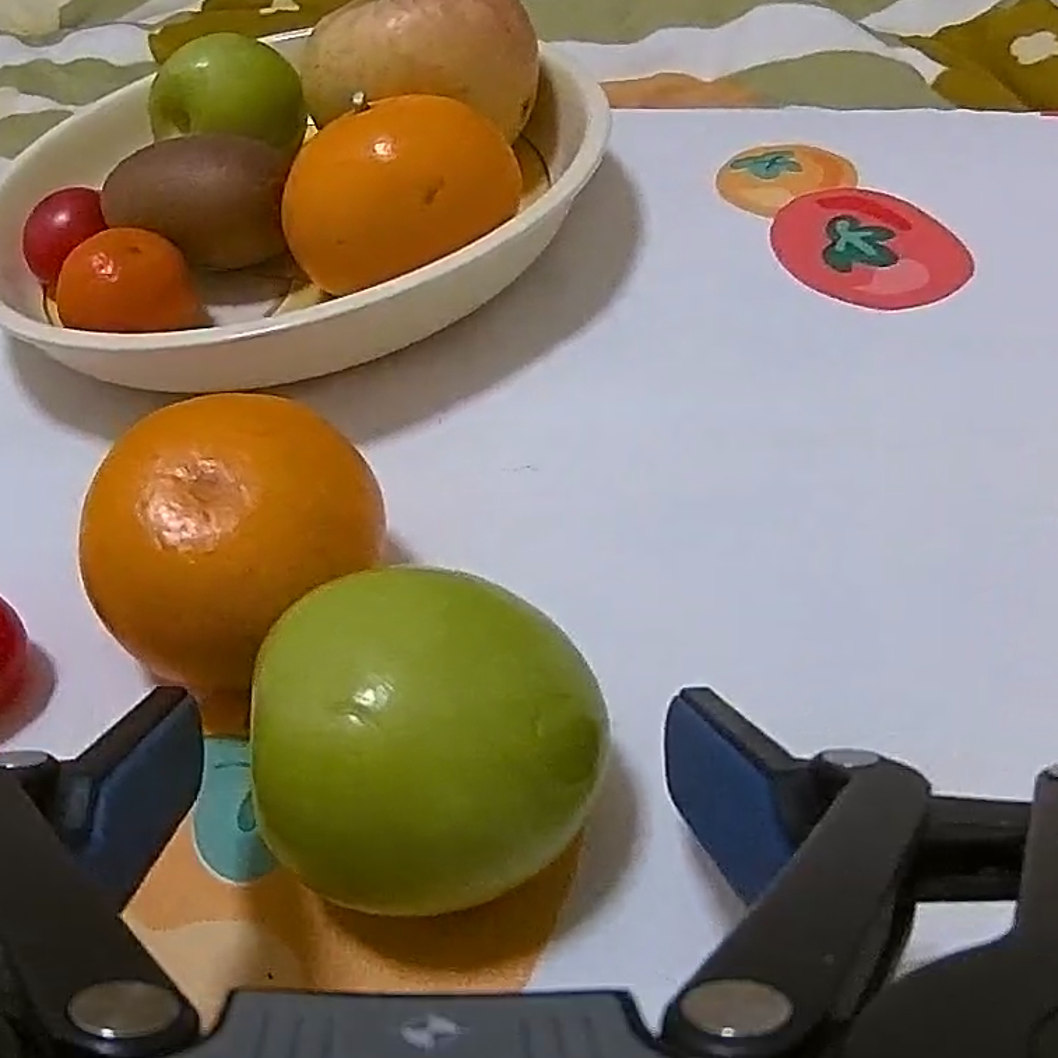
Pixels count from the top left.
[request] If this were one lens of a stereo pair, which would show the smaller disparity between left and right images: the large orange at (227, 505) or the green apple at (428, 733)? Format: JSON
[reply] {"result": "the large orange"}
[request] Moving the green apple and the large orange at (227, 505) only sideways so that one eclipses the other as seen from the camera, which gets eclipsed, the large orange at (227, 505) or the green apple? Format: JSON
[reply] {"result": "the large orange"}
[request] If detections are sorted by top-left-origin y in descending order, which comes first, the large orange at (227, 505) or the brown kiwi? Format: JSON
[reply] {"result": "the large orange"}
[request] If you cut out the large orange at (227, 505) and the green apple and pasted them in a row reversing their left-to-right order, which would be leftmost, the green apple or the large orange at (227, 505)? Format: JSON
[reply] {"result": "the green apple"}
[request] Which side edge of the image, left or right, would the large orange at (227, 505) reach first if pushed sideways along the shortest route out? Format: JSON
[reply] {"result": "left"}
[request] If the photo is rotated 180 degrees, on which side of the green apple does the brown kiwi appear, right or left? Format: JSON
[reply] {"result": "right"}
